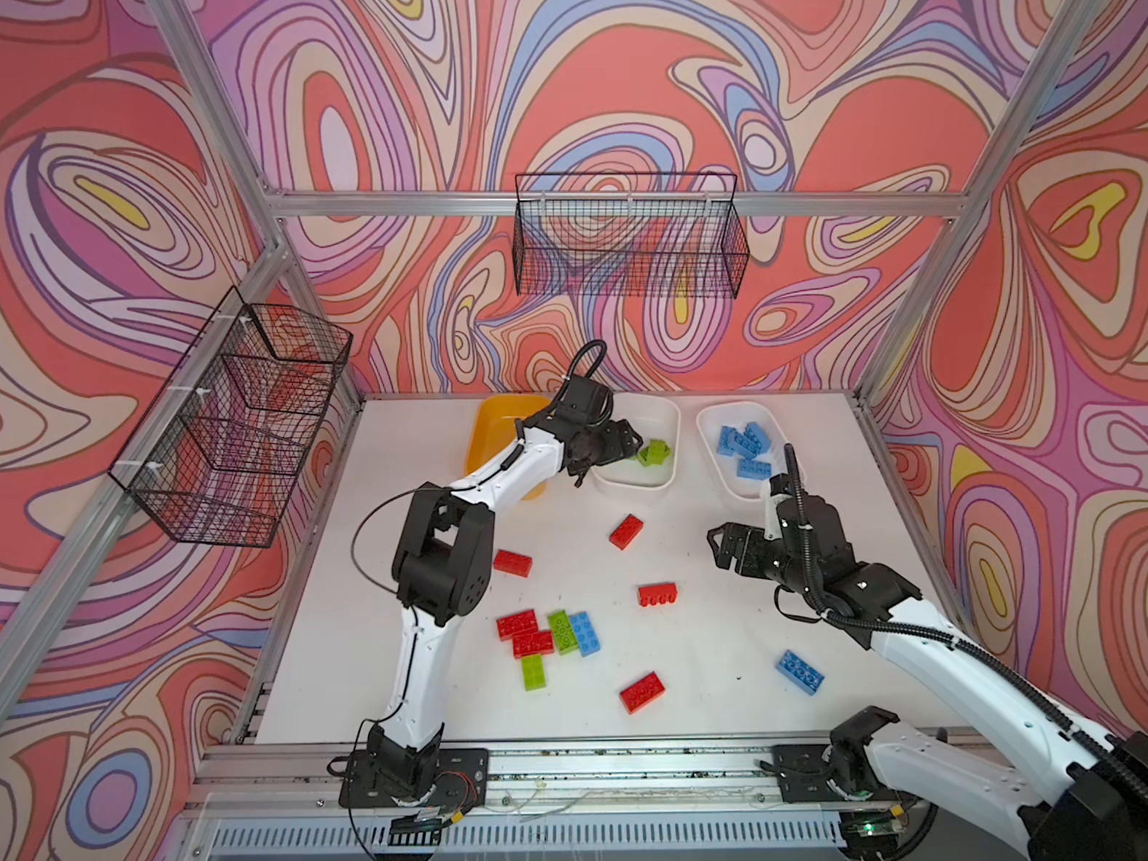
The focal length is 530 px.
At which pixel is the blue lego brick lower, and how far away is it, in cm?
(750, 445), 111.6 cm
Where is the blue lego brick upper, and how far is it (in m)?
(729, 441), 1.114 m
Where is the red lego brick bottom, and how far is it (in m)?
(646, 691), 0.811 m
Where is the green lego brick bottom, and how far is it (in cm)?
(533, 667), 83.3 cm
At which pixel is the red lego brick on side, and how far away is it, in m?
(648, 595), 0.900 m
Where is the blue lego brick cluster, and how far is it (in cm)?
(584, 625), 87.5 cm
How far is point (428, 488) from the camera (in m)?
0.582
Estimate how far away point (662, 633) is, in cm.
89.6
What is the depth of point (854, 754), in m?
0.657
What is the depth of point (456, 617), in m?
0.586
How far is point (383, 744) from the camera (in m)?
0.648
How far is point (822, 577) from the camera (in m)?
0.608
